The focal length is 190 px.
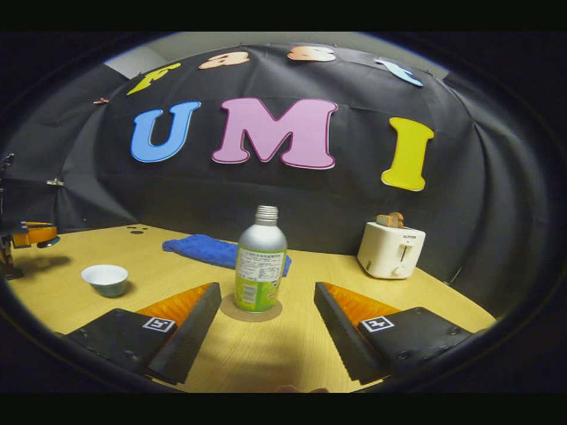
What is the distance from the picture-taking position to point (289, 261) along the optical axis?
48.7 cm

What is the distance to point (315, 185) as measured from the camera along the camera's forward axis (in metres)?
0.554

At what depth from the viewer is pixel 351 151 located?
0.514 meters

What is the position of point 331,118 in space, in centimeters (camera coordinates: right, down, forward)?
(15.3, -32.6, 49.6)

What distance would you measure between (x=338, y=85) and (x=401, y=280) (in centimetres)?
68.6

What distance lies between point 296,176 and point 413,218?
0.424 m

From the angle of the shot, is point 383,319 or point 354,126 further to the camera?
point 354,126

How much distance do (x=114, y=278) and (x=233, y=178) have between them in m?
0.460

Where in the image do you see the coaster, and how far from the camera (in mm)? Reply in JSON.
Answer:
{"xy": [253, 316], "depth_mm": 224}

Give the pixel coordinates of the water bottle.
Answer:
(260, 260)

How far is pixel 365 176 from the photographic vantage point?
528 millimetres

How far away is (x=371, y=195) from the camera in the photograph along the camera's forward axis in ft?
1.776

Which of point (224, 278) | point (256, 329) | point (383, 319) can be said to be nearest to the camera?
point (383, 319)

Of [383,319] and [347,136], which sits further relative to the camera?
[347,136]

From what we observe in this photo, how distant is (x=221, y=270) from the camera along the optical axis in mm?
384

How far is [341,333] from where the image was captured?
0.272ft

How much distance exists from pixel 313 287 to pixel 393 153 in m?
0.501

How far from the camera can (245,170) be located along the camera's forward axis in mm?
554

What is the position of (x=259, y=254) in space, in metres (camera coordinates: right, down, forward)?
(-0.028, 0.056, 0.214)

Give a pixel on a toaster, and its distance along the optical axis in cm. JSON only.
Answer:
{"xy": [390, 250], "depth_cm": 38.4}
